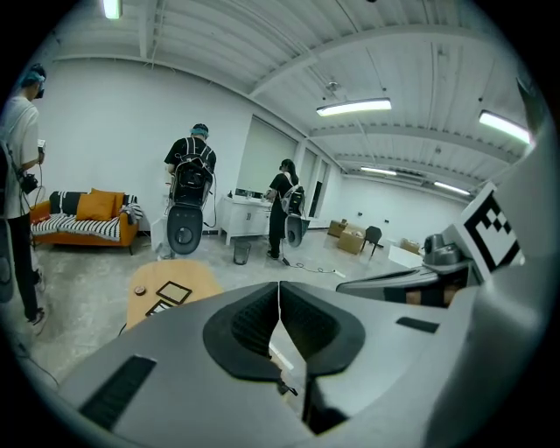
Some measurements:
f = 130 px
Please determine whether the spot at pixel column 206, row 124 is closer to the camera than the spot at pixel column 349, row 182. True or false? True
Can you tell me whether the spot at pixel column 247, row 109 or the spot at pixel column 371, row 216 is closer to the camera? The spot at pixel column 247, row 109
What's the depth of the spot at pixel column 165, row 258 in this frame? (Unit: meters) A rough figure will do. ~1.3 m
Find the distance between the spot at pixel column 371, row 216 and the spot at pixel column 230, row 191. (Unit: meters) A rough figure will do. ~4.9 m
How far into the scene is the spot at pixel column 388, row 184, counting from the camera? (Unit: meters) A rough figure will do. ~4.0 m
